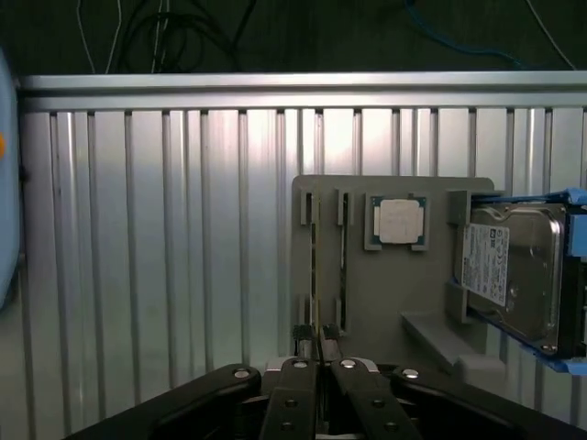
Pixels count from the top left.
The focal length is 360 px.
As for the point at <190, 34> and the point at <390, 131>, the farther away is the point at <190, 34>.
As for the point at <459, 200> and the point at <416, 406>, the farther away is the point at <459, 200>.
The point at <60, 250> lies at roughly 15 inches from the camera.
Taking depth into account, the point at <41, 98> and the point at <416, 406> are 18 inches apart.
